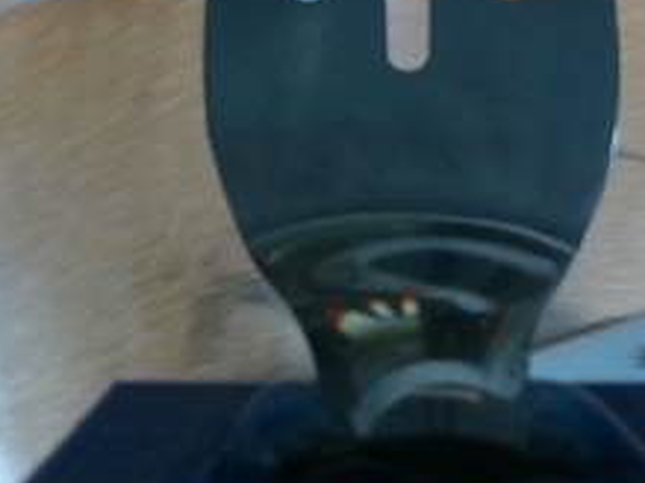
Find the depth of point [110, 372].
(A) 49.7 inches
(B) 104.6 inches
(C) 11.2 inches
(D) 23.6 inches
(C) 11.2 inches
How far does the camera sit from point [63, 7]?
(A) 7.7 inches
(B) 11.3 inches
(B) 11.3 inches
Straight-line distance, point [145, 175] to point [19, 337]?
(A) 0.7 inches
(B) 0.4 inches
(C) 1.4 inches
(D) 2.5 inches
(D) 2.5 inches
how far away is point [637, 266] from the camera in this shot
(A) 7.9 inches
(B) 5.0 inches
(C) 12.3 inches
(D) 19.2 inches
(C) 12.3 inches
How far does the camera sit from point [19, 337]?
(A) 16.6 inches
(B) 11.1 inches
(B) 11.1 inches
